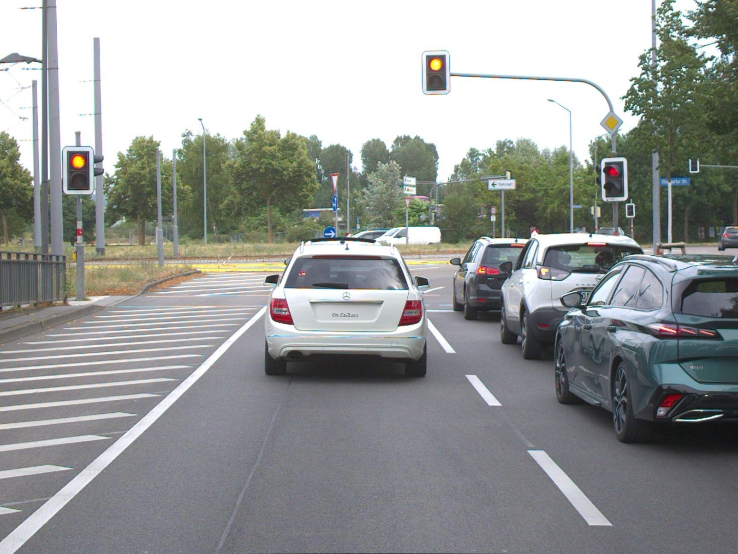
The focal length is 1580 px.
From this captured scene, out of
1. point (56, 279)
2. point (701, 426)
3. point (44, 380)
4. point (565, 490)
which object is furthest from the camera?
point (56, 279)

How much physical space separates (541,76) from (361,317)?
2090 cm

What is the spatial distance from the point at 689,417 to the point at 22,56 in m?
20.3

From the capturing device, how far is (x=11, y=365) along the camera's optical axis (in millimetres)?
17867

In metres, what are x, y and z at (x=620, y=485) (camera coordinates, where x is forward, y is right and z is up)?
(10.03, 1.60, -1.31)

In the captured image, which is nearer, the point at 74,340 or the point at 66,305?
the point at 74,340

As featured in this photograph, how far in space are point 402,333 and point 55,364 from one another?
13.9 feet

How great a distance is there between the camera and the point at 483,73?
36.3m

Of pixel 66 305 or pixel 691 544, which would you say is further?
pixel 66 305

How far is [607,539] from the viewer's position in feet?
26.9

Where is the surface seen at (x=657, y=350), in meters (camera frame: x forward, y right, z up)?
(11.44, 2.09, -0.53)

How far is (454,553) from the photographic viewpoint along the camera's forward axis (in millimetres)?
7857

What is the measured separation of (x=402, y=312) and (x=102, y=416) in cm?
402

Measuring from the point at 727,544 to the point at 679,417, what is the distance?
3.32 m

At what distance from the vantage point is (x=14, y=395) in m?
14.9

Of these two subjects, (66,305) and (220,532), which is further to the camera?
(66,305)

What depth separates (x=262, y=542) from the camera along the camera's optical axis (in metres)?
8.05

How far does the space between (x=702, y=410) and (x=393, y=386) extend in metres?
5.62

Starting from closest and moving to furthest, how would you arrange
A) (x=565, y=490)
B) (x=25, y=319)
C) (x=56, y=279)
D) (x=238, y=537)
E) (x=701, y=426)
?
(x=238, y=537), (x=565, y=490), (x=701, y=426), (x=25, y=319), (x=56, y=279)

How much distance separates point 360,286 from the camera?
16417 mm

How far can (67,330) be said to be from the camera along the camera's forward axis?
23792mm

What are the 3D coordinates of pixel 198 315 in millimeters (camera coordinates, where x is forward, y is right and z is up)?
(27908, -3012, -679)

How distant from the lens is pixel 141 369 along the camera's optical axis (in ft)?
57.7
